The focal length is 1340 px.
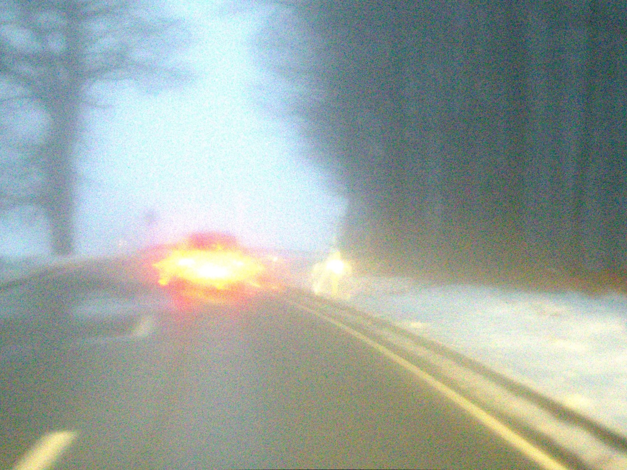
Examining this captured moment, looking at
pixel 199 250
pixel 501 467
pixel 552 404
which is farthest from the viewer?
pixel 199 250

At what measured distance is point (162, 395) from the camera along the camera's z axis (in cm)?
1187

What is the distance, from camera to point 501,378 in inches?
535

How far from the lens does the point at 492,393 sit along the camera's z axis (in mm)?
13001

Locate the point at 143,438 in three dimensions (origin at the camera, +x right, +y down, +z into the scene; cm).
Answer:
(-121, 144, 958)

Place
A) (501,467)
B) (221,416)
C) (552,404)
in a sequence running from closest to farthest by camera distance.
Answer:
1. (501,467)
2. (221,416)
3. (552,404)

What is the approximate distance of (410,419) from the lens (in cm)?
1068

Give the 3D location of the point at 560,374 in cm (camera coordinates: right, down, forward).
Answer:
(259, 145, 1404)

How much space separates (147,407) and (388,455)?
2886 millimetres

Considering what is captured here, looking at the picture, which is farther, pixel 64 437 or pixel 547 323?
pixel 547 323

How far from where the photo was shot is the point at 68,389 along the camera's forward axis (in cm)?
1206

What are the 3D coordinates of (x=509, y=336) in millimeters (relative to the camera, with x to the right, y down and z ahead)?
(2648, 1357, 18095)

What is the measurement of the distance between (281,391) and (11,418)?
9.82 feet

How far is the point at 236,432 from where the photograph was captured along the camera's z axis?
386 inches

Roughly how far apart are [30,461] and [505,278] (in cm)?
2541

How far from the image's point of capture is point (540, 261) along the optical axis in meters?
32.9

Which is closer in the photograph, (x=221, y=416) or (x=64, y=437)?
(x=64, y=437)

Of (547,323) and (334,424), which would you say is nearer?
(334,424)

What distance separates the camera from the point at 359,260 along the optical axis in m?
27.9

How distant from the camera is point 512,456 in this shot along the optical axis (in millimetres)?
9602

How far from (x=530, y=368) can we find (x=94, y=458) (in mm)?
6865

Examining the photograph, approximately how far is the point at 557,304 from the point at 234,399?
10546 mm

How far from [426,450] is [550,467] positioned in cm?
95
